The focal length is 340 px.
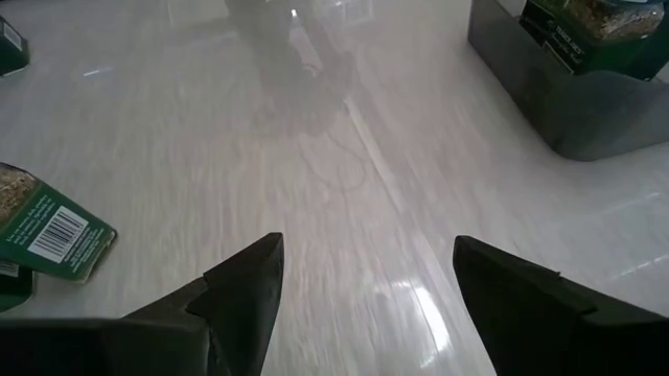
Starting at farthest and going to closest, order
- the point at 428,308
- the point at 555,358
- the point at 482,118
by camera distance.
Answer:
the point at 482,118, the point at 428,308, the point at 555,358

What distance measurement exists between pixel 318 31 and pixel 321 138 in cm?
14.5

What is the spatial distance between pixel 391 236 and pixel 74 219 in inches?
7.98

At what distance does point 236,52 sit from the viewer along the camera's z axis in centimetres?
35.0

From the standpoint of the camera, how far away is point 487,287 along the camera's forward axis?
85 millimetres

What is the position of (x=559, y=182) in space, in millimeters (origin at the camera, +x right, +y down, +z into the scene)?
(163, -6, 244)

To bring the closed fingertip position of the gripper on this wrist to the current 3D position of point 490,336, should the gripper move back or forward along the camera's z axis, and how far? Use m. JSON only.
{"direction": "back", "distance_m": 0.024}

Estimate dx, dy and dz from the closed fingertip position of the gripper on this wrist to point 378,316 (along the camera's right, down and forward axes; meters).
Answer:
(0.016, 0.059, 0.098)

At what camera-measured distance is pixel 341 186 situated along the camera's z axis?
0.257 meters

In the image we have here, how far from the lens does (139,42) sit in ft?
1.225

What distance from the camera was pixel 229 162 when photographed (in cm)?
27.7

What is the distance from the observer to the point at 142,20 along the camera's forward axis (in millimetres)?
396

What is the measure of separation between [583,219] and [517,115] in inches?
3.87

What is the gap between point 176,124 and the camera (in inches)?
11.96

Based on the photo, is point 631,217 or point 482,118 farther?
point 482,118

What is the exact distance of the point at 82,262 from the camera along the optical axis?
0.221 metres

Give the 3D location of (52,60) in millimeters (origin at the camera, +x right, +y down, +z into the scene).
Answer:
(-312, -144, 370)

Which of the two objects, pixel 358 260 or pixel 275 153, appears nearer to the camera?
pixel 358 260

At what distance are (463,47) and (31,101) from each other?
0.432 m

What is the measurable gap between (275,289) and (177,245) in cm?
17.8

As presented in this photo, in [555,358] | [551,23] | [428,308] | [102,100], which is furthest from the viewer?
[102,100]

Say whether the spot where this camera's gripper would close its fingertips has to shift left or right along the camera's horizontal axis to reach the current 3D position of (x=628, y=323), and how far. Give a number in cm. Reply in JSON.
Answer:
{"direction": "right", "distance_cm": 3.7}

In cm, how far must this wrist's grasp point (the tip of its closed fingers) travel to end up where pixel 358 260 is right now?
12.1

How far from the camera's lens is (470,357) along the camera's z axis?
0.192m

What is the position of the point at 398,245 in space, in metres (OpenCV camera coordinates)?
(0.043, 0.038, 0.229)

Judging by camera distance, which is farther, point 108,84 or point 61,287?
point 108,84

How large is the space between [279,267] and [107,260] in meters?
0.206
